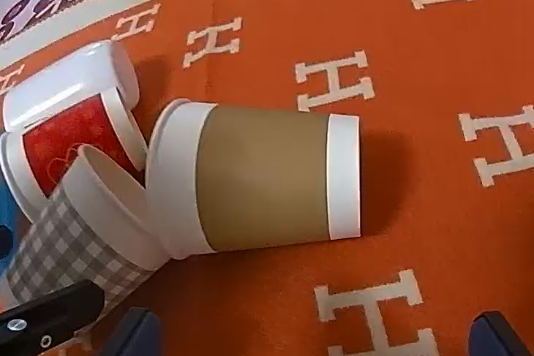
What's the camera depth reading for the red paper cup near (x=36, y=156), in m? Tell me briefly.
It's 0.215 m away.
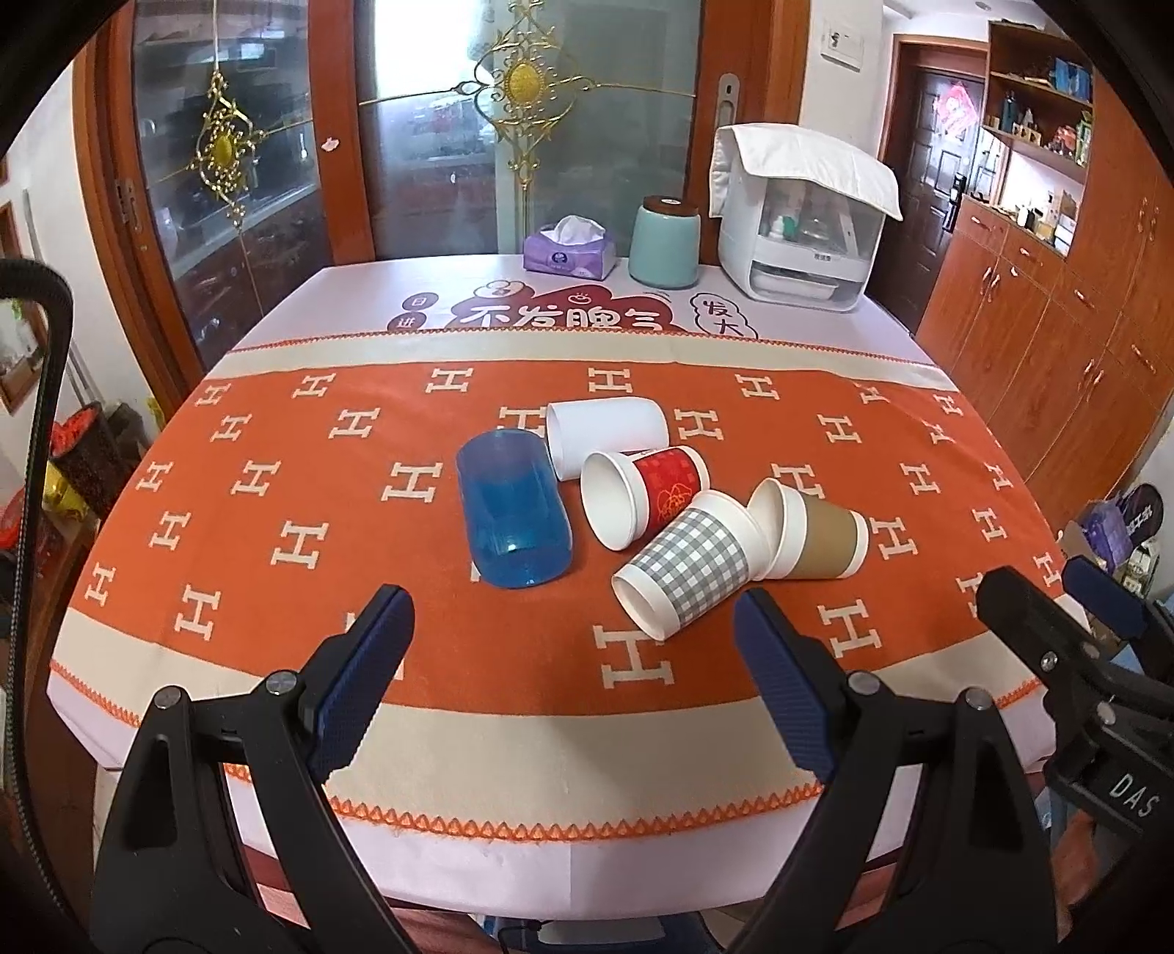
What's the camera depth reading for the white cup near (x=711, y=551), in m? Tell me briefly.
It's 0.267 m away.
